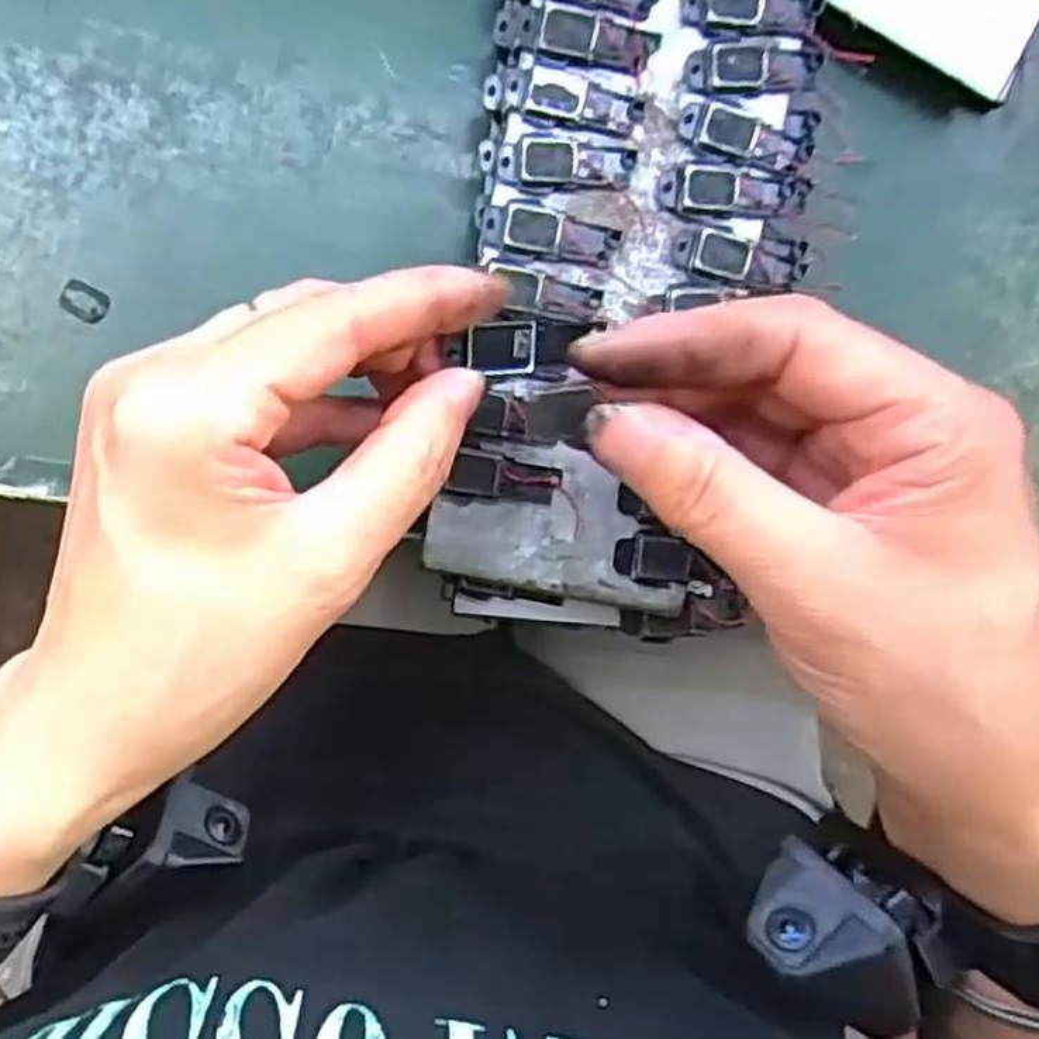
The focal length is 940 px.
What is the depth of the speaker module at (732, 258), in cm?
27.8
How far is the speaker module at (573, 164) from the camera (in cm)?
27.4
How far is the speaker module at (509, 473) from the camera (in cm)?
27.9
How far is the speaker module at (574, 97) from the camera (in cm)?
27.2
